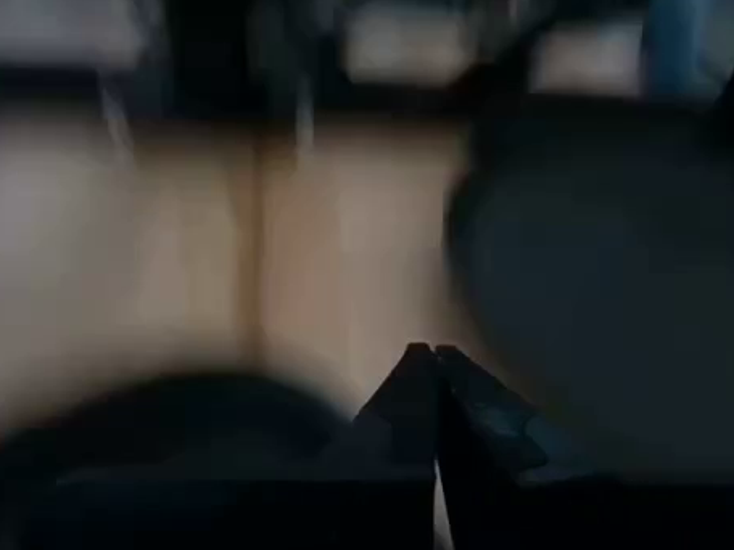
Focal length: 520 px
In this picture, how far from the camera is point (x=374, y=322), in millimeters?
237 millimeters

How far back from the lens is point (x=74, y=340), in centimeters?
21.9 centimeters

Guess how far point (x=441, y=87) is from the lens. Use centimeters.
34.0 centimeters

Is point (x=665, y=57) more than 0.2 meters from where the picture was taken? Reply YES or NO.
YES

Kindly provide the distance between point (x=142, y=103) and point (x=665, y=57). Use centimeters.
39.9 centimeters

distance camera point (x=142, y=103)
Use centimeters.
31.5 centimeters

